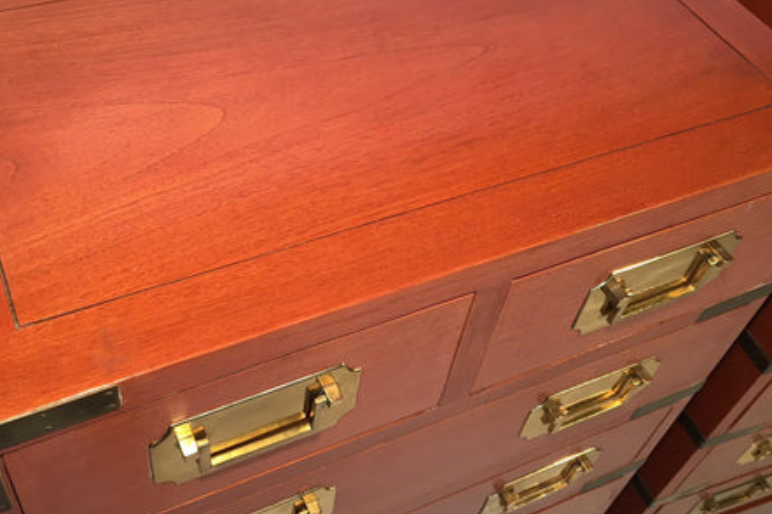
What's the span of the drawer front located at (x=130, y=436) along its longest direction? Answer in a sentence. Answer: It's 27.1 centimetres long.
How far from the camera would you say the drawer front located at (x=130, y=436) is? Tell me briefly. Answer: Depth: 71.8 centimetres.
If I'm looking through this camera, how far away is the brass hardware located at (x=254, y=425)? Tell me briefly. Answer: Depth: 76.3 centimetres.
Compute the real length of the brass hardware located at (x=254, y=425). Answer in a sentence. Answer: I'd guess 13.4 centimetres.
